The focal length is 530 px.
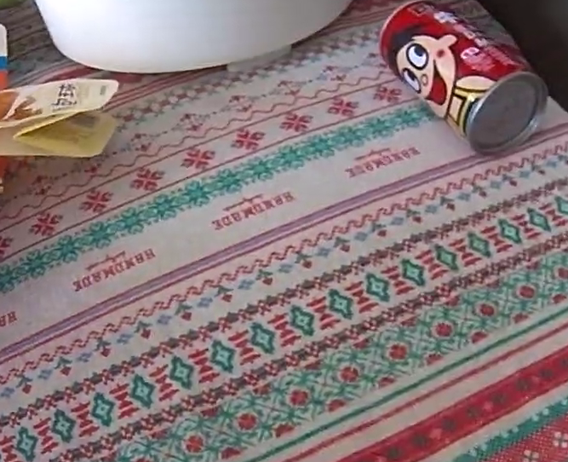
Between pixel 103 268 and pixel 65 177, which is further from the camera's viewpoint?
pixel 65 177

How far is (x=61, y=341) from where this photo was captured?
256 millimetres

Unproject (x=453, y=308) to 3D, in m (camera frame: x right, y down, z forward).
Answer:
(0.071, 0.031, 0.249)

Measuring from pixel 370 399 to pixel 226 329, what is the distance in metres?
0.067

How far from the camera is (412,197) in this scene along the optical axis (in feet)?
0.962

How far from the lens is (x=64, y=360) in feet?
0.818

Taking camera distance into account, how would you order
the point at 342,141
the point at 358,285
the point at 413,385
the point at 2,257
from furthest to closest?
the point at 342,141 > the point at 2,257 > the point at 358,285 > the point at 413,385

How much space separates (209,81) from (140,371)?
19.6 centimetres

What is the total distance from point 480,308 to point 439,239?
4.0 cm

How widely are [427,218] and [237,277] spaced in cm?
9.2

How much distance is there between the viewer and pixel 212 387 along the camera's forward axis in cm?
23.6

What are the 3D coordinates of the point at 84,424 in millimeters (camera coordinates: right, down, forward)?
(-80, 76, 229)

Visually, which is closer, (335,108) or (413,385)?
(413,385)

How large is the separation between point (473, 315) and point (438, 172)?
0.086 meters

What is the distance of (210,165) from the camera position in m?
0.318

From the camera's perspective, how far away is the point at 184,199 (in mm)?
304

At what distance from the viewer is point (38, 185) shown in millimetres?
323

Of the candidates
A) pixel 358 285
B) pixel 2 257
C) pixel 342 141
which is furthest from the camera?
pixel 342 141

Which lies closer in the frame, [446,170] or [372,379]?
[372,379]

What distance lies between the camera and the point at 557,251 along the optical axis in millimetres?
264

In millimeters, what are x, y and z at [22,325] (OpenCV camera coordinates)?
(-120, 40, 263)

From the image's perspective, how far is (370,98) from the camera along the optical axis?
13.59 inches

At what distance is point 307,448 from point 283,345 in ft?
0.150
